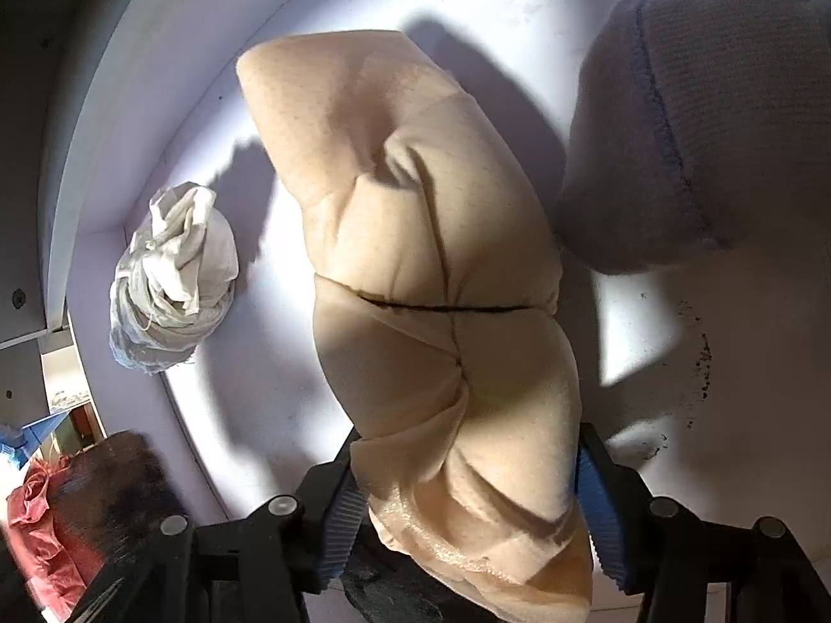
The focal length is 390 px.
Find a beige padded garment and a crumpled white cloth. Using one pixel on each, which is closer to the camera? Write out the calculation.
Beige padded garment: pixel (425, 276), depth ~ 7.9 cm
Crumpled white cloth: pixel (176, 276), depth ~ 13.0 cm
Depths: 7.9 < 13.0
Closer: beige padded garment
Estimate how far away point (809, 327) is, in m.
0.086
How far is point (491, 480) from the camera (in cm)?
8.6
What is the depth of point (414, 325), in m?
0.081
